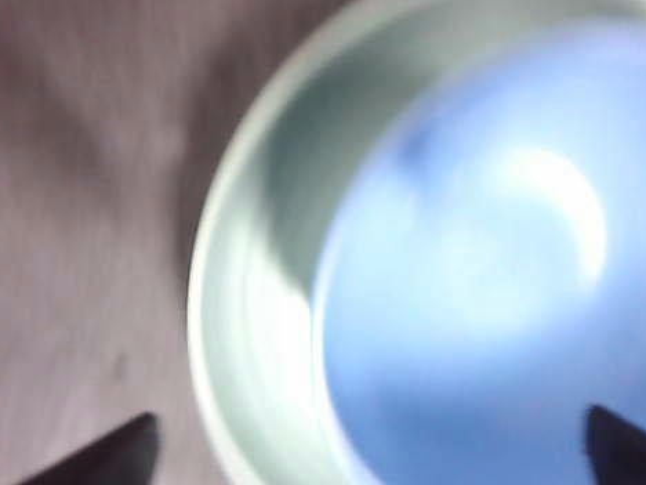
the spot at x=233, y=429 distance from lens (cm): 18.3
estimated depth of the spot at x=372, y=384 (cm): 18.2
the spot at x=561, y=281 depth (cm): 20.4
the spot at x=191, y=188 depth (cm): 18.9
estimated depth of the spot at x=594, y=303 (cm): 20.2
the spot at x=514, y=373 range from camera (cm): 20.2
